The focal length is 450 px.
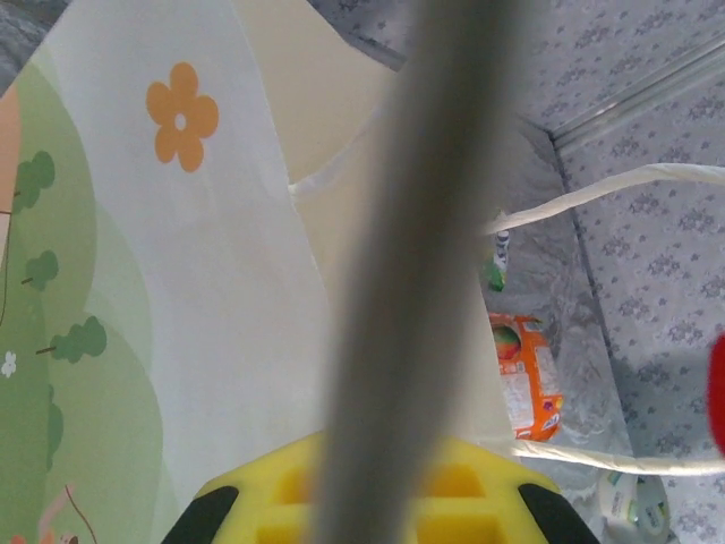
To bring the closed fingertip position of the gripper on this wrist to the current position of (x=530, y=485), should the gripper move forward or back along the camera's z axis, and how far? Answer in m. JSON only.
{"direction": "back", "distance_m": 0.031}

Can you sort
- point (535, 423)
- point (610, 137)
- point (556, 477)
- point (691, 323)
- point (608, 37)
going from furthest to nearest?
point (610, 137)
point (691, 323)
point (608, 37)
point (556, 477)
point (535, 423)

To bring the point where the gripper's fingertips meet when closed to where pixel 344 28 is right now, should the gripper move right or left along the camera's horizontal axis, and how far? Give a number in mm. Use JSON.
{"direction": "left", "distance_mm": 32}

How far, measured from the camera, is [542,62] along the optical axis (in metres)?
0.70

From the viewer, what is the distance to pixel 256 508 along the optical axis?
5.9cm

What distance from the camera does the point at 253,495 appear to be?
0.06m

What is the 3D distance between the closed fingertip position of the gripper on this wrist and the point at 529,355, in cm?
49.8

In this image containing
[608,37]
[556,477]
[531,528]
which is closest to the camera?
[531,528]

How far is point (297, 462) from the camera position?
71mm

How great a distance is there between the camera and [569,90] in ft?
2.54

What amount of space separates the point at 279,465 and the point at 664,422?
85.8cm

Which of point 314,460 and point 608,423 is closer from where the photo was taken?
point 314,460

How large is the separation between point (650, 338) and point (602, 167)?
1.084 ft

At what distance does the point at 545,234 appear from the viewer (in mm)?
728

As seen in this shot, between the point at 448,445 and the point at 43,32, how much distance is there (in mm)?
429

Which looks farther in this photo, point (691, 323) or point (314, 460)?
point (691, 323)

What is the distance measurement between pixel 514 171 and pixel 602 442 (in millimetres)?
435

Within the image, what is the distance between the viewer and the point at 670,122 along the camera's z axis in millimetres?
756

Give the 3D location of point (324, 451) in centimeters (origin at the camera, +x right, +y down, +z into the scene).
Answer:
(-0.7, 3.0, 7.5)

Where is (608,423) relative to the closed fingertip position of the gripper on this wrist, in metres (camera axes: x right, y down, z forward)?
(0.368, 0.195, 0.581)

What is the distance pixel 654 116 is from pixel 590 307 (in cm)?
36.1

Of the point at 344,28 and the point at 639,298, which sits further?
the point at 639,298

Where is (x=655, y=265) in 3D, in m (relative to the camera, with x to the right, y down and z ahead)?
(0.496, -0.012, 0.759)

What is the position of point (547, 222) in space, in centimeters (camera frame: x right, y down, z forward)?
(30.1, -8.4, 74.2)

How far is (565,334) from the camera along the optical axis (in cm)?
67.2

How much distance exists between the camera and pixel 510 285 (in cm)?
62.1

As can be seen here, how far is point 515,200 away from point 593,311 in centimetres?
23.8
